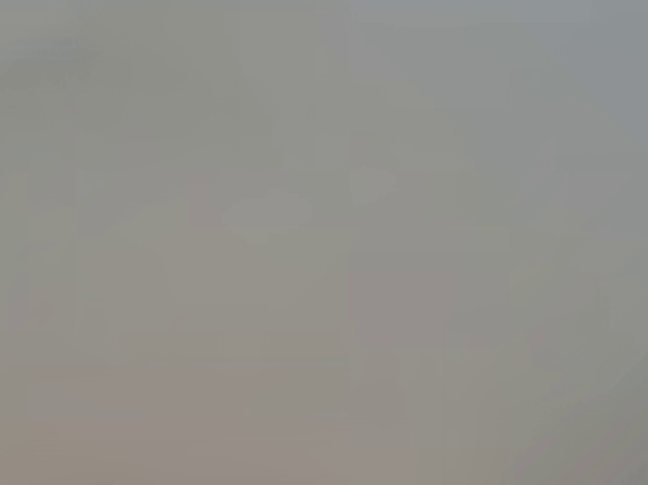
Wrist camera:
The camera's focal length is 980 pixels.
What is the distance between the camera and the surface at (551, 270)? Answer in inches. Approx. 15.5 inches.
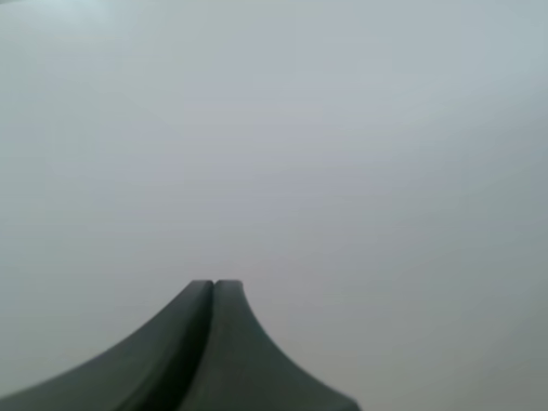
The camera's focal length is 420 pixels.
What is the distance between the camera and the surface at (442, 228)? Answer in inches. Approx. 19.3 inches.
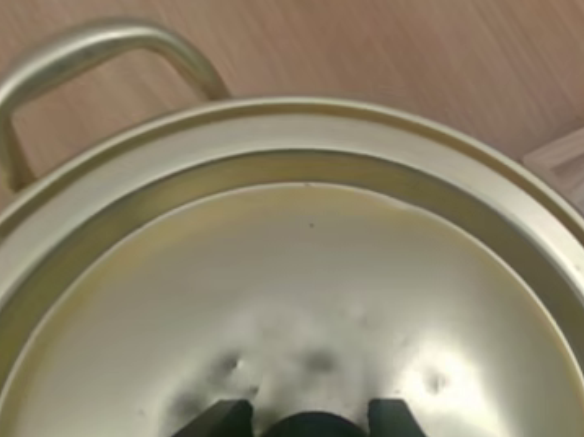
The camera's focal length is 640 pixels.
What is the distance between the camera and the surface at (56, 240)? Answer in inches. Approx. 5.6 inches.
